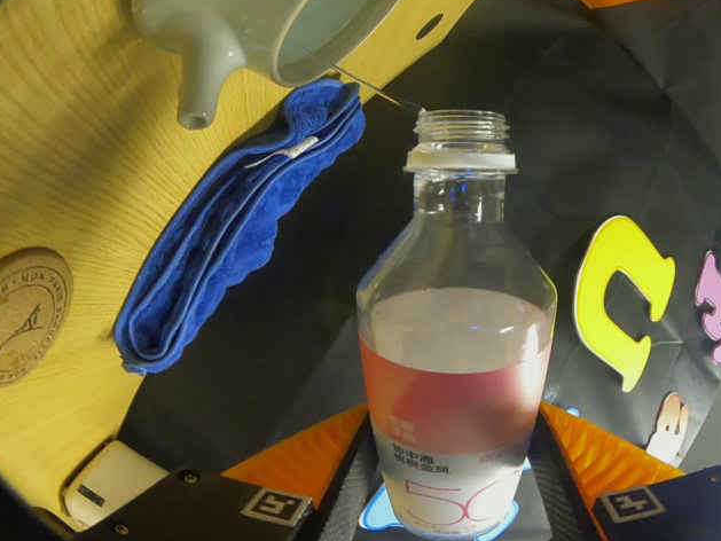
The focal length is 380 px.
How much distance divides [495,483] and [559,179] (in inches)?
23.08

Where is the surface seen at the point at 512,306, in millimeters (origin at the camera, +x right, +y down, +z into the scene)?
(35, 10, 81)

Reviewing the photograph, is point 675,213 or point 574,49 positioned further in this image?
point 675,213

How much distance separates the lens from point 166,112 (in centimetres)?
15.2

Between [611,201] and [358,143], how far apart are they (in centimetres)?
46.1

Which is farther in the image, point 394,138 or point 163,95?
point 394,138

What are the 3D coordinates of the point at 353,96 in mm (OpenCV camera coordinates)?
(-15, -190, 324)

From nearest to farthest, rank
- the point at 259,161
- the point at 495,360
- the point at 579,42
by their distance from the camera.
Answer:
the point at 495,360
the point at 259,161
the point at 579,42

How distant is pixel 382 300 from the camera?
0.302 feet

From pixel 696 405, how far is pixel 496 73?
1.082 meters

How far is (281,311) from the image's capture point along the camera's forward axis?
18.08 inches

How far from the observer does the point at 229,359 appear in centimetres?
44.2

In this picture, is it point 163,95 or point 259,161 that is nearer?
point 163,95

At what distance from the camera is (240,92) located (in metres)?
0.202

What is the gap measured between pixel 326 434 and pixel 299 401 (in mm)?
363

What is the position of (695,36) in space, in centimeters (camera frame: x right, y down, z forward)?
(68.8, -59.6, 38.1)

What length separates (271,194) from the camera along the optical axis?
12.82 inches

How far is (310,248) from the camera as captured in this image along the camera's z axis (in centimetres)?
47.6

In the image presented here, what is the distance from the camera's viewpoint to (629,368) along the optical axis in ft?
1.917

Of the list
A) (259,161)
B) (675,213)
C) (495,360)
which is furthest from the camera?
(675,213)

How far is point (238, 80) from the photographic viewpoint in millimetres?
188

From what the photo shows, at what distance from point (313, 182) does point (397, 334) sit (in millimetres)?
438

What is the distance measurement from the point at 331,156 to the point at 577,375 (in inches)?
23.14
